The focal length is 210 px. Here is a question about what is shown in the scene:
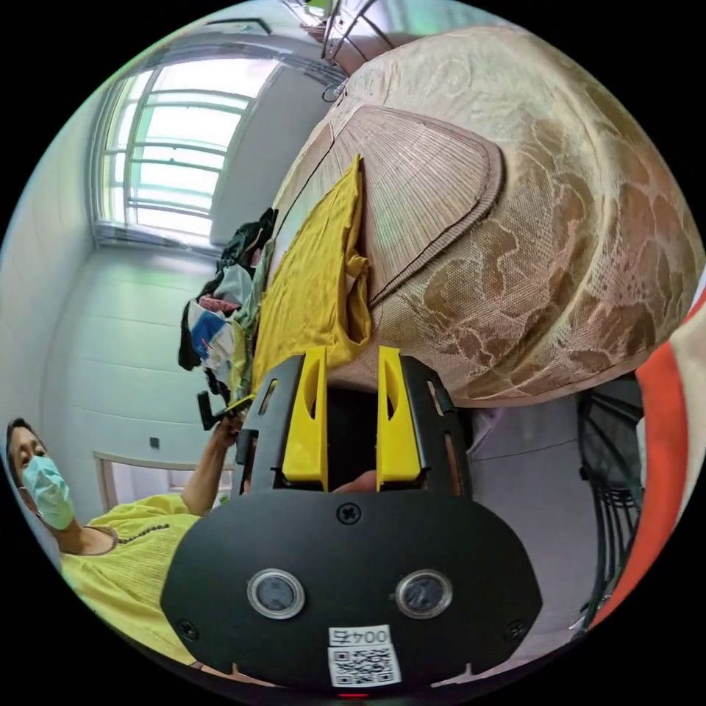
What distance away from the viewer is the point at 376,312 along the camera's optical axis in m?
0.221

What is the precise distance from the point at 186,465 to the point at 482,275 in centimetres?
290.9

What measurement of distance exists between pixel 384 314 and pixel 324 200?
413 mm

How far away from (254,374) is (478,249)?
745 mm

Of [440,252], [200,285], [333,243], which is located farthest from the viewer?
[200,285]

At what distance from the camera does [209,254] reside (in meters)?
2.513

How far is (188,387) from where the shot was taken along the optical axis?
6.713 ft

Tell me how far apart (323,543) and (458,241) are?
0.653 ft

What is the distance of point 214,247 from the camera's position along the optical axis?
8.003ft

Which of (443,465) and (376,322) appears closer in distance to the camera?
(443,465)

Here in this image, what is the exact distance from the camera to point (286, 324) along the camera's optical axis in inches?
18.77

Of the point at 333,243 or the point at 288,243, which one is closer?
the point at 333,243

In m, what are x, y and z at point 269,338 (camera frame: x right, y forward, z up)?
(-0.259, 0.600, 0.062)

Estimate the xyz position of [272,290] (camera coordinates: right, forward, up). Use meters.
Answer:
(-0.305, 0.712, 0.256)

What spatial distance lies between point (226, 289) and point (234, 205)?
6.539 feet

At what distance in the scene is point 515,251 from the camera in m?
0.110

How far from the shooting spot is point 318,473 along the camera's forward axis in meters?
0.060

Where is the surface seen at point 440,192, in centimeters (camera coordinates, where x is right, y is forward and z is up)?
(8.5, 15.1, 16.1)

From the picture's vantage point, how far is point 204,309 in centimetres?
95.4

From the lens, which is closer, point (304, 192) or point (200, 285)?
point (304, 192)

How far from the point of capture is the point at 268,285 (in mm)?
866

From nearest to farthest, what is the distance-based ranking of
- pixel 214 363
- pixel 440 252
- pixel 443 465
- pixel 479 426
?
pixel 443 465, pixel 440 252, pixel 479 426, pixel 214 363

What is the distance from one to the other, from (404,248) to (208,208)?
11.004 ft
